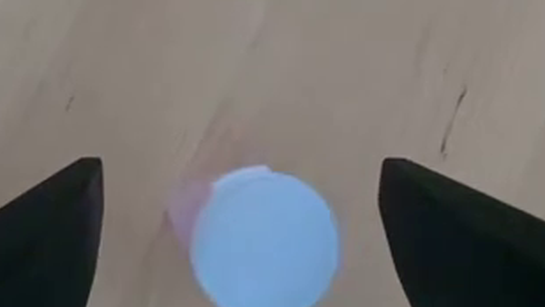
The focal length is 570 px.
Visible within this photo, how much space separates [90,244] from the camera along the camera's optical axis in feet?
0.32

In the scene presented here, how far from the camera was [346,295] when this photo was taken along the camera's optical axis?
0.17m

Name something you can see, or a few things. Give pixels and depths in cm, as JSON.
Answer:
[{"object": "pink bottle", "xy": [263, 240], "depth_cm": 10.2}]

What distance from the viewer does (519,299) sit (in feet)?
0.25

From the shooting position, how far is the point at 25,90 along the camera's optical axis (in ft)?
0.48

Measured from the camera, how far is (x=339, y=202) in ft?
0.56

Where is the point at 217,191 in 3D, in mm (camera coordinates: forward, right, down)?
(102, -10, 7)

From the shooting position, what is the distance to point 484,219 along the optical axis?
0.09 meters

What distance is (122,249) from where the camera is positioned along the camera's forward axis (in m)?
0.15

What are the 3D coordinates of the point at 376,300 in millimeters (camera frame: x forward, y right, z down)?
(173, 29, 42)

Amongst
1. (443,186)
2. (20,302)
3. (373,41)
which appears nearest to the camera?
(20,302)

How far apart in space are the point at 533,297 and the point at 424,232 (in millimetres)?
25

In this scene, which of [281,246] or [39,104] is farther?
[39,104]

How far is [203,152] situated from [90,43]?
0.145 ft

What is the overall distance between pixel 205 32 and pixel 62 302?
96 mm

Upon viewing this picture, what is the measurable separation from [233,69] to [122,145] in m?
0.04

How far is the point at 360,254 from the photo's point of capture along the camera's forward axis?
17.2cm

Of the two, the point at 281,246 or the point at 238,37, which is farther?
the point at 238,37
